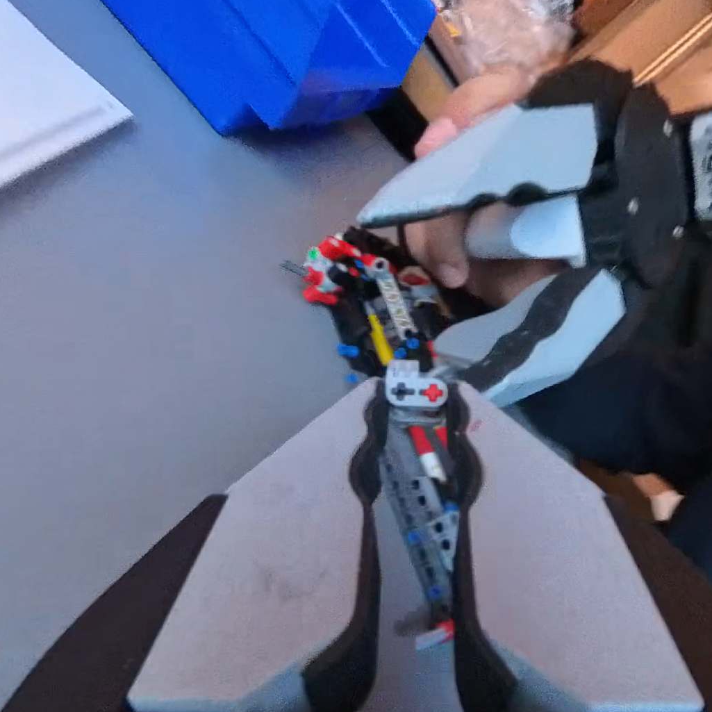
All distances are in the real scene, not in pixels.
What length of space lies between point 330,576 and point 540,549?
3.2 cm

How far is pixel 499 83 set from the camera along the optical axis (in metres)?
0.253

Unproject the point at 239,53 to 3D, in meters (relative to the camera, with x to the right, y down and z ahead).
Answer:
(-0.052, -0.138, 0.295)

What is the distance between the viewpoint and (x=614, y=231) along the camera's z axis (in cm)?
21.4

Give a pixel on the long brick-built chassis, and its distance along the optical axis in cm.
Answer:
[374,300], 29.7 cm

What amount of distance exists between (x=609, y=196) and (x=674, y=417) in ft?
0.816

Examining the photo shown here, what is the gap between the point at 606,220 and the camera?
8.41 inches

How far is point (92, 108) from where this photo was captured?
0.249 metres

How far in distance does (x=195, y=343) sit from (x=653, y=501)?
562 millimetres

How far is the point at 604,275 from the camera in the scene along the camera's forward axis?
20.6 centimetres

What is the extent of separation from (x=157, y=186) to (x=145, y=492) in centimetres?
14.2

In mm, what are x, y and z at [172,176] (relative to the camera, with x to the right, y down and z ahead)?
(-77, -74, 268)

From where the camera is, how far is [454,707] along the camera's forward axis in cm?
19.2

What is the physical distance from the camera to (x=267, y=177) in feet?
1.087

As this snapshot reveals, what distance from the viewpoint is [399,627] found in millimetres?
199
